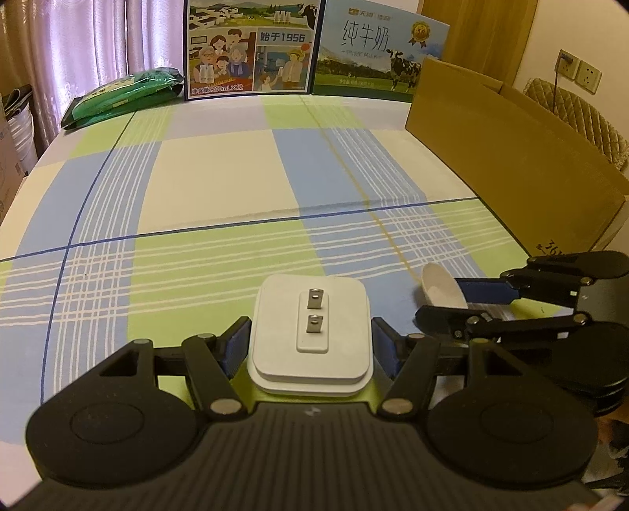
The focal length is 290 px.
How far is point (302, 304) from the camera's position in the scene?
5.54 inches

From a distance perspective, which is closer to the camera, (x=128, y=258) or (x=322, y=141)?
(x=128, y=258)

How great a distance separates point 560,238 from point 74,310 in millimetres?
440

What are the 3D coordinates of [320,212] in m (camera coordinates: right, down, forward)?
(0.007, -0.035, 0.265)

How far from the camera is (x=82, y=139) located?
1.034ft

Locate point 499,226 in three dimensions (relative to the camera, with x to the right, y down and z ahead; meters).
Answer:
(0.222, -0.030, 0.297)

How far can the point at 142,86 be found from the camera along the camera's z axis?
0.360 m

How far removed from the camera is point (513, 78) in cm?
72.3

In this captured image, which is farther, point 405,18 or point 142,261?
point 405,18

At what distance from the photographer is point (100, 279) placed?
0.183m

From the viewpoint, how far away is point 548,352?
0.095m

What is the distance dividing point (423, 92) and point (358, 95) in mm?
173

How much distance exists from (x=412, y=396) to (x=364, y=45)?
555 mm

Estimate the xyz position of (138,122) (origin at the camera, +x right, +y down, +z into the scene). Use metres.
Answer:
(-0.264, -0.195, 0.357)

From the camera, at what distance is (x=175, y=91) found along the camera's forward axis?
399 millimetres

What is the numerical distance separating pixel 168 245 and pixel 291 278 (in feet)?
0.410

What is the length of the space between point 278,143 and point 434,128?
0.225m

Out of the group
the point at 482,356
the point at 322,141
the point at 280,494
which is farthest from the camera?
the point at 322,141

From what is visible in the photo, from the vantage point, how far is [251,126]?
0.369m

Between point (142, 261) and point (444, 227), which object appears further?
point (444, 227)

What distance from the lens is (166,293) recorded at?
0.615ft

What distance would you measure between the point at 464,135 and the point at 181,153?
35.2cm

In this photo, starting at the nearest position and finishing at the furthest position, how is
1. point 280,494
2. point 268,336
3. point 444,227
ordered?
point 280,494
point 268,336
point 444,227
